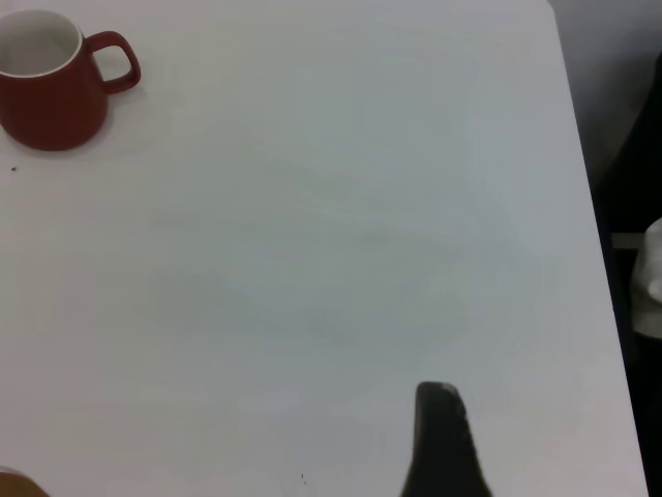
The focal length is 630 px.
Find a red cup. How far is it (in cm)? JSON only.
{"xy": [47, 88], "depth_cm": 48.4}
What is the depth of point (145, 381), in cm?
46.4
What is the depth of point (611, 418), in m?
0.477
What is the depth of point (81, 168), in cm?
54.9
